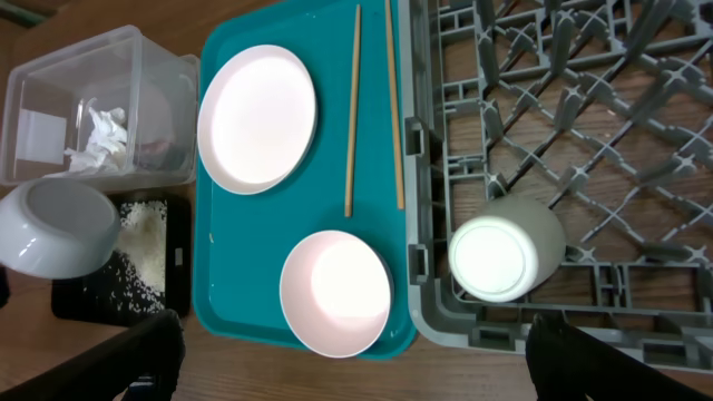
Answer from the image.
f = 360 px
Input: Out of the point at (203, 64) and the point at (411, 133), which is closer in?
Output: point at (411, 133)
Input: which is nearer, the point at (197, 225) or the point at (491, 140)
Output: point at (491, 140)
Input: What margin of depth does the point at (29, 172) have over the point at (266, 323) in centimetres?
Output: 14.0
